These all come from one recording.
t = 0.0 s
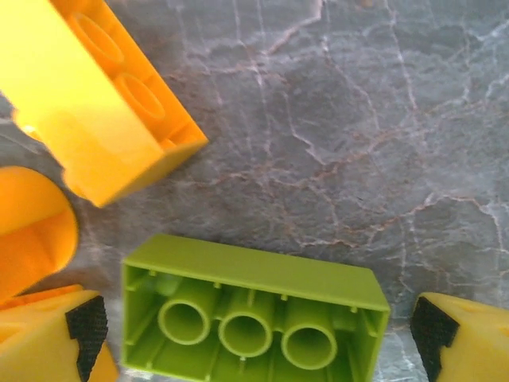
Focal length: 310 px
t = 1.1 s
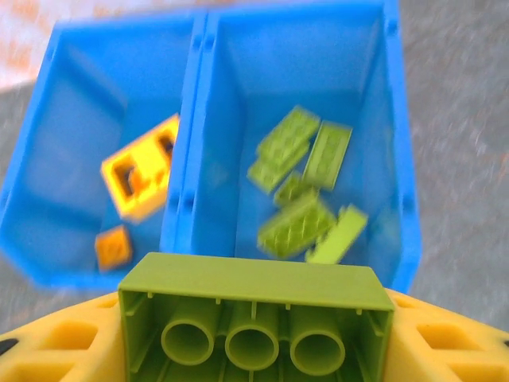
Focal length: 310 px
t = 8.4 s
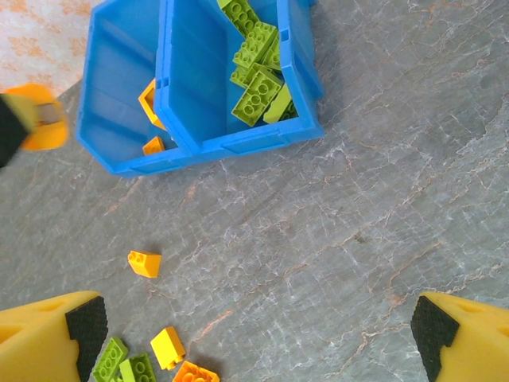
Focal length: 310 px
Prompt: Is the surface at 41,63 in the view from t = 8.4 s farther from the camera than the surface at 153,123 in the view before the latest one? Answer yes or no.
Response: yes

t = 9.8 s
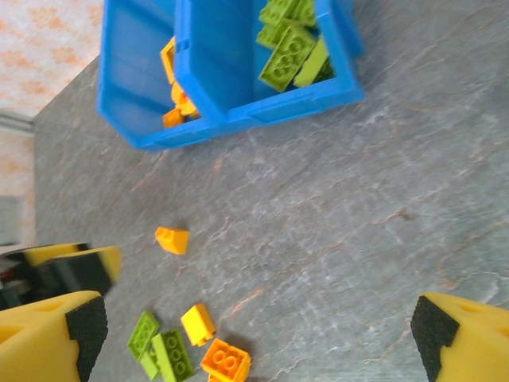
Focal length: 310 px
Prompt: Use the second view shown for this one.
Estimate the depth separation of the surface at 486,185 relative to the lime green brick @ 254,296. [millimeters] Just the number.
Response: 223

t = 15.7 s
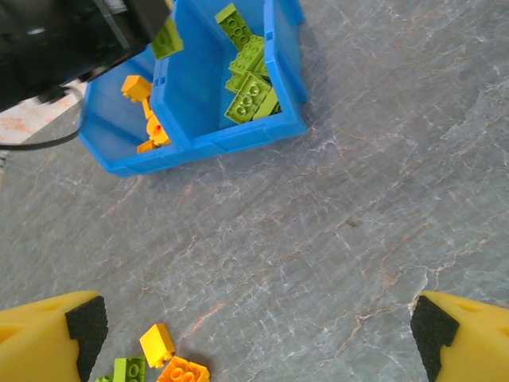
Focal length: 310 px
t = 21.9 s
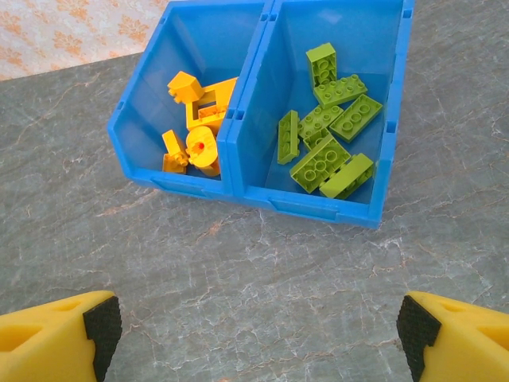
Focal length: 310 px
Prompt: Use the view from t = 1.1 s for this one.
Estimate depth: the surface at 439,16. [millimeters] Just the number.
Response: 355

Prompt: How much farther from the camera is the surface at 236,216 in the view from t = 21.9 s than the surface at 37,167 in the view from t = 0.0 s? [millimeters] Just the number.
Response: 295

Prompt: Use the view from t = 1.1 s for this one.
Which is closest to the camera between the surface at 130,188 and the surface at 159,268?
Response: surface at 159,268

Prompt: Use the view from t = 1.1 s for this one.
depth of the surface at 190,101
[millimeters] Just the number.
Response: 237

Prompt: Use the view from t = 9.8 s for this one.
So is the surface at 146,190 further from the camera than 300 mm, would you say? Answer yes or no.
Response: yes

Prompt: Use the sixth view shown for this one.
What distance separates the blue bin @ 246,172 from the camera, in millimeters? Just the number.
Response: 337

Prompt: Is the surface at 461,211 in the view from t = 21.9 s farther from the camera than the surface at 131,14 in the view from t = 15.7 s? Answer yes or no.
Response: yes

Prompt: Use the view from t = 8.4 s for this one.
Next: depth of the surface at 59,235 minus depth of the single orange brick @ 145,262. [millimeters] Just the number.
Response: 154

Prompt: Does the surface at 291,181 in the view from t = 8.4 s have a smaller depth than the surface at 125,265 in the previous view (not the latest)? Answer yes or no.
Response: yes

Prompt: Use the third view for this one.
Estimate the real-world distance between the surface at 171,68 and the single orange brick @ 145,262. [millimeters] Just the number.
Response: 250

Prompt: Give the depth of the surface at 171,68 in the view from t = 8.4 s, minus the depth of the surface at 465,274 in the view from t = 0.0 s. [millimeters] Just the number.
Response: 251

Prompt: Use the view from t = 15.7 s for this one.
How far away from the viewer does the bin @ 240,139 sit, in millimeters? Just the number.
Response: 374

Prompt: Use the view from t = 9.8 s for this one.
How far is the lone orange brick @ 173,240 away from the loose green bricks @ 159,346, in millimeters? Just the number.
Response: 135

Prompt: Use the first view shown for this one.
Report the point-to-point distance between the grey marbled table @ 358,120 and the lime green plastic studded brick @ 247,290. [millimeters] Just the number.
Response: 54

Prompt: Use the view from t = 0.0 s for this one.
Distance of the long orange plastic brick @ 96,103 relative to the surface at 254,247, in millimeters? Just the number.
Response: 58

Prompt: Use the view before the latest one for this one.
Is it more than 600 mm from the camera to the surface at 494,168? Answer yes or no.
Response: no

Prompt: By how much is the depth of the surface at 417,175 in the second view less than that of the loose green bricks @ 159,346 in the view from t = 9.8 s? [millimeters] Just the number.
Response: 87

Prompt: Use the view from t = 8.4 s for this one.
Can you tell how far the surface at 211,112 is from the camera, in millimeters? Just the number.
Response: 394

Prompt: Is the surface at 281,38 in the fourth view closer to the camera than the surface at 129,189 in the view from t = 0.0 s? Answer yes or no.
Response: no

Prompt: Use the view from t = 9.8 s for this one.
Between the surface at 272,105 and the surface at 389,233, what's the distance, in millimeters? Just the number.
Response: 167

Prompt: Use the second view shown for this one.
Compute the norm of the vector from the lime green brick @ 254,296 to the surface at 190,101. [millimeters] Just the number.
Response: 198

